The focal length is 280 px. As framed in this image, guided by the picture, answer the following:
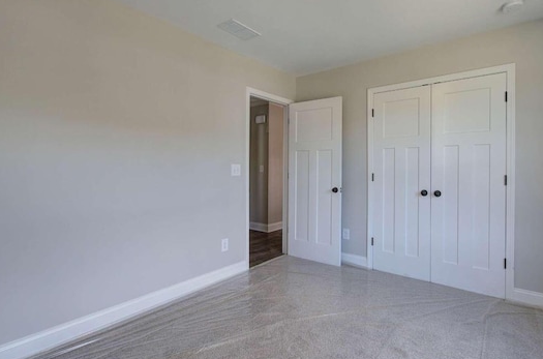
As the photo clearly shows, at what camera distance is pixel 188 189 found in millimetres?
2686

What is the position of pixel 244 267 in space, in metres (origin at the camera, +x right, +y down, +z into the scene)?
(-0.29, 0.99, 3.23)

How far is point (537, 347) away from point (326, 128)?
8.59 ft

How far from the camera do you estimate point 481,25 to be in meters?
2.29

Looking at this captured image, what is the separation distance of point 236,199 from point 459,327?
7.45ft

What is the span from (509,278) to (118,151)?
346 cm

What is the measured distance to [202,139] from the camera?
109 inches

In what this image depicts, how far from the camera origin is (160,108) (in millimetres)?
2434

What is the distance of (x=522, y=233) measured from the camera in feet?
7.57

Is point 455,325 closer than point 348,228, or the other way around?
point 455,325

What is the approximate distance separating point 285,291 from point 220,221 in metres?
0.96

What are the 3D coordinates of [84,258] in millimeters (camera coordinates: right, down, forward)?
(-1304, 546, 2060)

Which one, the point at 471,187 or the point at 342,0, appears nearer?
the point at 342,0

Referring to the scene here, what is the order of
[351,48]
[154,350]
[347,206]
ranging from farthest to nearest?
[347,206], [351,48], [154,350]

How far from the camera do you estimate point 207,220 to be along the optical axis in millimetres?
2856

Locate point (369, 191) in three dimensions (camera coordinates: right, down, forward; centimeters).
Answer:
(115, 14, 319)

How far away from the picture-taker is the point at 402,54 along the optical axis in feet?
9.51

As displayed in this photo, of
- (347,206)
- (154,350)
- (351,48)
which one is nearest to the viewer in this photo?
(154,350)

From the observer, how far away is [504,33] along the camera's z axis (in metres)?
2.31

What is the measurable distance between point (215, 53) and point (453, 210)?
2.85m

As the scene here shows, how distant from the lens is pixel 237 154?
10.2 feet

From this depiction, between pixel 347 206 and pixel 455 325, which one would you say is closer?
pixel 455 325

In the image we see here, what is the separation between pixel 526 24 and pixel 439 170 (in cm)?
142
